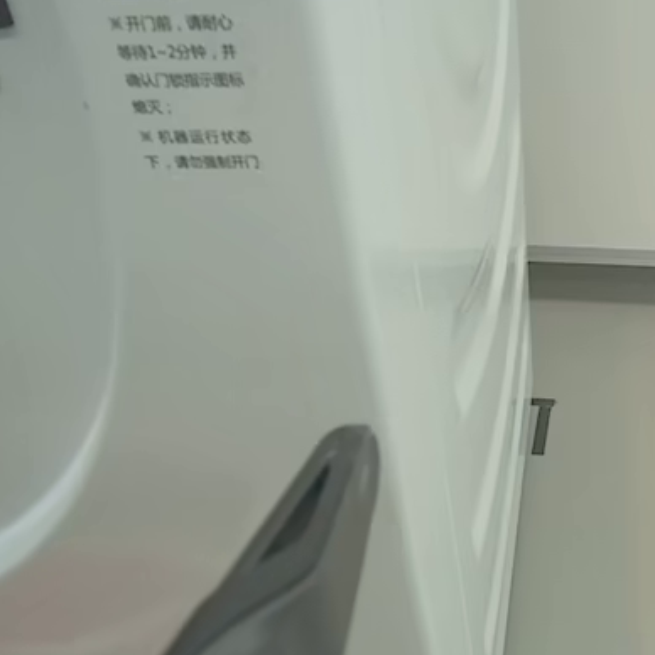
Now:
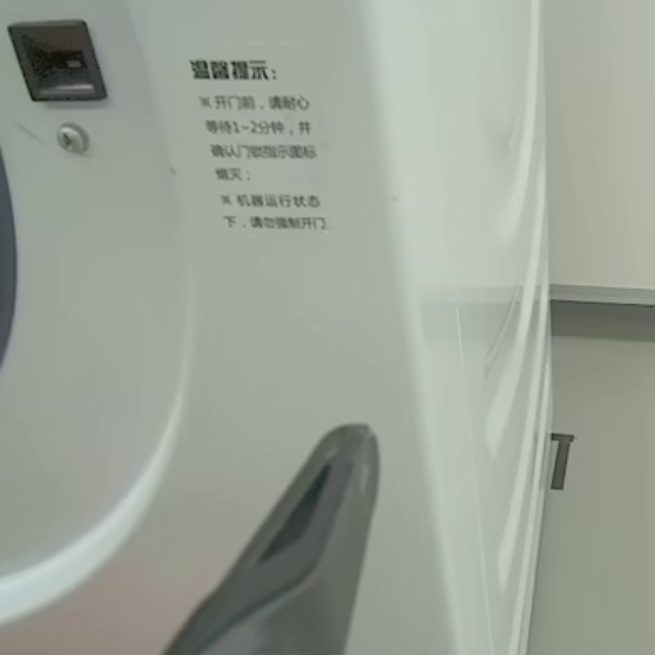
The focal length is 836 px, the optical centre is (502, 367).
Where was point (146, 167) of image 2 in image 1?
[61, 105]
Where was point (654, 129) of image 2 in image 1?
[633, 81]
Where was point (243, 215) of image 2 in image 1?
[167, 154]
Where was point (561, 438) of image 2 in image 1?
[541, 402]
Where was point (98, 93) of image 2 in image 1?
[2, 20]
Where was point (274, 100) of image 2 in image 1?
[192, 20]
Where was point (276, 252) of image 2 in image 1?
[206, 196]
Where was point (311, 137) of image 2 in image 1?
[236, 62]
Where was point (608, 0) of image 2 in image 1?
out of view
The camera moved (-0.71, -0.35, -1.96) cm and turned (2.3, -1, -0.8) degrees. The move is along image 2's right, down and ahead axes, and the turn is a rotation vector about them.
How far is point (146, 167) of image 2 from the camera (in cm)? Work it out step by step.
Same point in image 1: (61, 105)
Lens distortion: small
With the camera's turn undone = (61, 105) rotated by (-2.3, 1, 0.8) degrees = (88, 138)
Shift in x = 88 - 146 = -58 px
Pixels from centre = 88 - 502 = -414 px
Depth = (focal length * move right - pixels from centre * move ahead) / shift = (836 * (-0.71) - (-414) * (-1.96)) / (-58) = (-593.56 - 811.44) / (-58) = -1405 / (-58) = 24.2 cm
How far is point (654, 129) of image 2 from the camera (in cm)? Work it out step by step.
Same point in image 1: (633, 81)
Lens distortion: small
With the camera's turn undone = (633, 81) rotated by (-2.3, 1, 0.8) degrees = (650, 119)
Shift in y = 119 - 129 = -10 px
Pixels from centre = 119 - 367 = -248 px
Depth = (focal length * move down - pixels from centre * move ahead) / shift = (836 * (-0.35) - (-248) * (-1.96)) / (-10) = (-292.6 - 486.08) / (-10) = -778.68 / (-10) = 77.9 cm
